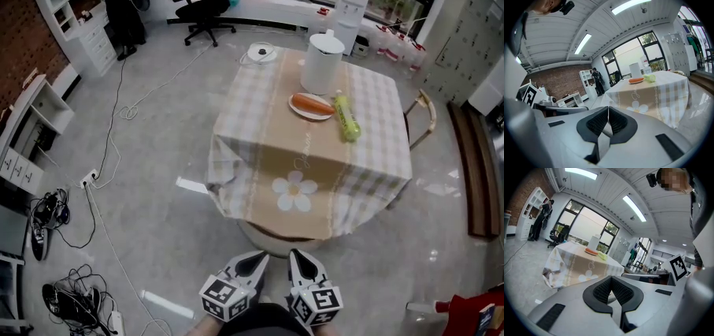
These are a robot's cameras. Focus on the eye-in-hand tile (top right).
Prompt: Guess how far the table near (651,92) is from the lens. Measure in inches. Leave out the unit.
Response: 11.4

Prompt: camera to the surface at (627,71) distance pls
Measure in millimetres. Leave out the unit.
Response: 2764

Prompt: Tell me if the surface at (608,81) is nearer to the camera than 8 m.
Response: yes

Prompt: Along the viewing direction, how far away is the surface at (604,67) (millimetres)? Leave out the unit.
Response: 3255

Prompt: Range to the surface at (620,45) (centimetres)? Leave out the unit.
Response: 249.7

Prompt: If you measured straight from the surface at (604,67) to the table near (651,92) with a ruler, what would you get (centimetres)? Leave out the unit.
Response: 322.8

